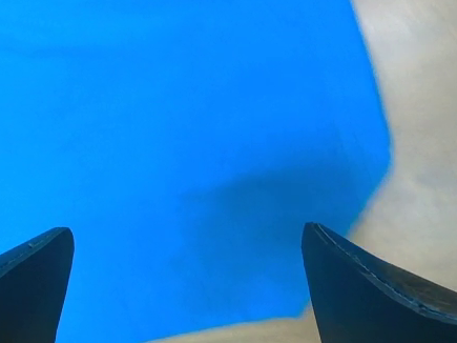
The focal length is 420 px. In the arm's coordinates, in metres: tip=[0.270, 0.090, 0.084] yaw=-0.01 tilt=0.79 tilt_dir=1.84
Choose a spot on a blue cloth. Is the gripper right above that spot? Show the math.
Blue cloth: at (154, 89)
Spot straight below the gripper: (223, 206)
Error right in the picture ~ -0.034 m
Error up in the picture ~ 0.058 m
Picture right, in the arm's axes = (cos(yaw), sin(yaw)) = (cos(-0.01), sin(-0.01)) = (1.000, -0.010)
Picture up, in the arm's axes = (-sin(yaw), cos(yaw)) = (0.010, 1.000)
Move = error right * picture right + error up * picture up = -0.034 * (1.000, -0.010) + 0.058 * (0.010, 1.000) = (-0.033, 0.058) m
New position = tip + move = (0.270, 0.090) + (-0.033, 0.058) = (0.237, 0.148) m
Length of the move = sqrt((-0.033)**2 + 0.058**2) = 0.067 m
Lined up (within 0.02 m)? 0.067 >= 0.02, so no
